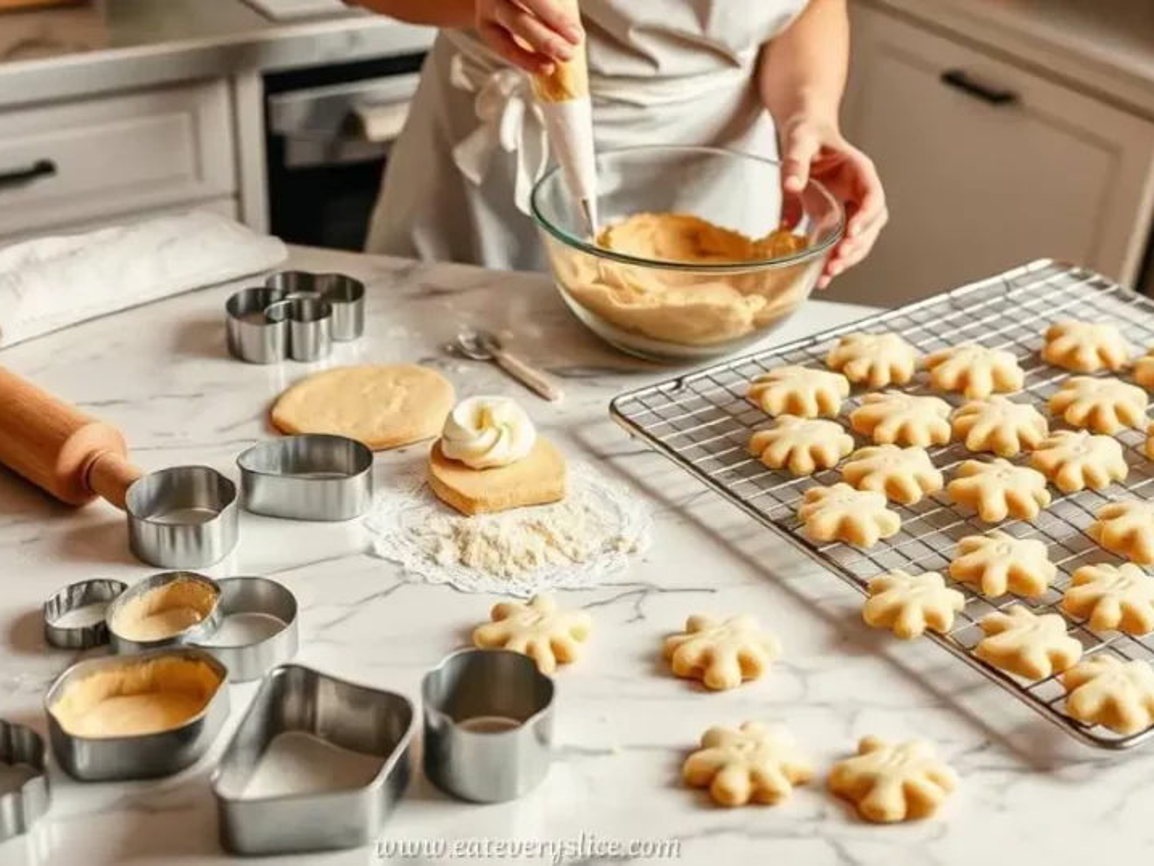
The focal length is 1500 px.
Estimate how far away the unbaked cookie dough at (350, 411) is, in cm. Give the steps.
Edge pixels: (269, 410), (455, 403)
Actual span: about 14.9 cm
Apparent span = sqrt((455 - 269)^2 + (410 - 403)^2) = 186 px
Distance = focal length * actual span / apparent span = 1500 * 14.9 / 186 = 120.2 cm
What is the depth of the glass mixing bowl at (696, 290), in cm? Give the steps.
Edge pixels: (534, 221), (844, 221)
Actual span: about 26.3 cm
Apparent span = 844 - 534 = 310 px
Distance = focal length * actual span / apparent span = 1500 * 26.3 / 310 = 127.3 cm
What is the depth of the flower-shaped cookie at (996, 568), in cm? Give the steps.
Edge pixels: (954, 552), (1054, 579)
Actual span: about 7.0 cm
Apparent span = sqrt((1054 - 954)^2 + (579 - 552)^2) = 104 px
Distance = focal length * actual span / apparent span = 1500 * 7.0 / 104 = 101.0 cm
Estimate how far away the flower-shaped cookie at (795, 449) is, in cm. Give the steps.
Edge pixels: (748, 440), (852, 452)
Actual span: about 8.0 cm
Apparent span = sqrt((852 - 748)^2 + (452 - 440)^2) = 105 px
Distance = focal length * actual span / apparent span = 1500 * 8.0 / 105 = 114.3 cm
